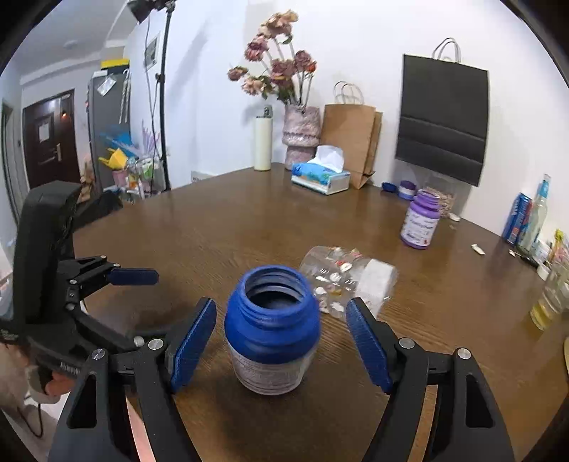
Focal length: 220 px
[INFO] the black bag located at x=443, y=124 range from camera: 37.5 cm
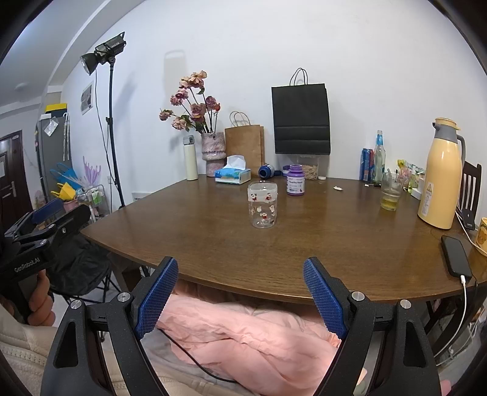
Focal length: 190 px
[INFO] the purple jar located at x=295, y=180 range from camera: 60.4 cm
